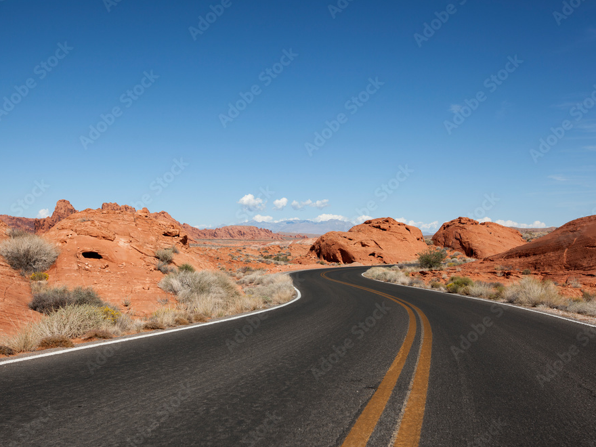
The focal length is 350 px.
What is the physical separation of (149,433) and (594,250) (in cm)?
2815

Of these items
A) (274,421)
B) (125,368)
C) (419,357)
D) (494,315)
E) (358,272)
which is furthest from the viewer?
(358,272)

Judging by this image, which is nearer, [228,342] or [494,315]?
[228,342]

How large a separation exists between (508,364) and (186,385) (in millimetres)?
4560

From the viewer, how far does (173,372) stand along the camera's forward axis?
14.7 feet

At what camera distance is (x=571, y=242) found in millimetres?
25084

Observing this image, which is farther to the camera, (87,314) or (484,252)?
(484,252)

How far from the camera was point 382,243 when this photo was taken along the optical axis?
2622 inches

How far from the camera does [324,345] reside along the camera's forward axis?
633 centimetres

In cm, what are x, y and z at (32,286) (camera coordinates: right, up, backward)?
(-797, -189, -1059)

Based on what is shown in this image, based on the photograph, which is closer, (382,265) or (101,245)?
(101,245)

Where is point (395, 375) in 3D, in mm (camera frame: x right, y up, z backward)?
(1255, -1969, -4561)

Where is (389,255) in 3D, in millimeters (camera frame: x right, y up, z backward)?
(16498, -5887, -63991)

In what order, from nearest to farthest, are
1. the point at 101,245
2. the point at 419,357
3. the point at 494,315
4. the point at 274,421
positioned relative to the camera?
the point at 274,421 < the point at 419,357 < the point at 494,315 < the point at 101,245

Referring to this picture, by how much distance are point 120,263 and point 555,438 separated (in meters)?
15.8

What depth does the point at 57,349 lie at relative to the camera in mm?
5567

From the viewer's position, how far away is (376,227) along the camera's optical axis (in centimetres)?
7197

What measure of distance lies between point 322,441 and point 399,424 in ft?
2.48

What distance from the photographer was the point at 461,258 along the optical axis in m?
55.5

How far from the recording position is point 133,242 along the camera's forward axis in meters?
17.4

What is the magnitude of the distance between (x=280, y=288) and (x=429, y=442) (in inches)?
609

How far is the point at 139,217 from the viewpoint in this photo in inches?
790

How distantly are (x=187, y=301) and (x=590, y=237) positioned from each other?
25981mm
